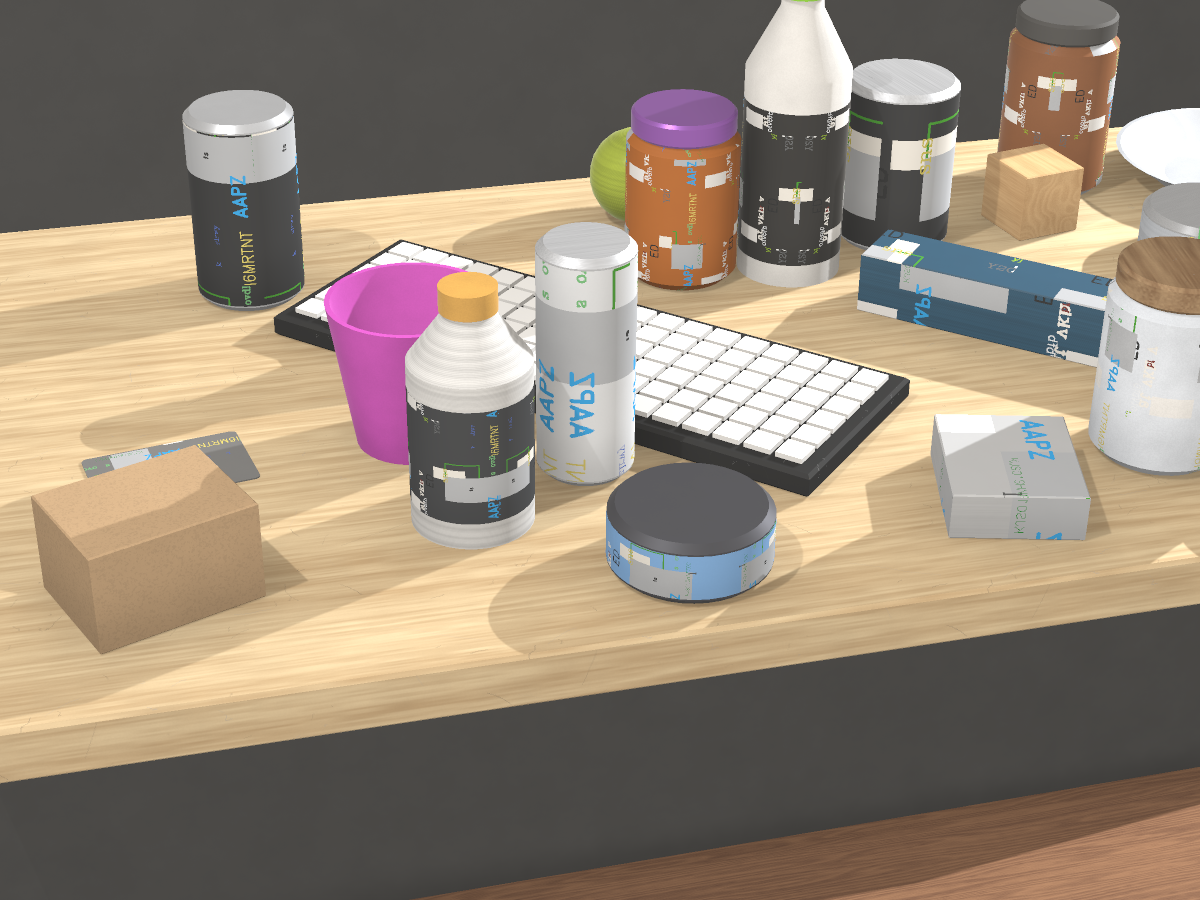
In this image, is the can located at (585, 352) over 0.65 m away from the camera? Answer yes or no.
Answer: yes
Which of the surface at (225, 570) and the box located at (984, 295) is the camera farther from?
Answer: the box located at (984, 295)
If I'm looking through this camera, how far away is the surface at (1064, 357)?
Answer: 1.28 m
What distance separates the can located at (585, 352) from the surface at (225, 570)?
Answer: 0.22 m
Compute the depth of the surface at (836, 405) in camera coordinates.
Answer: 1.20 m
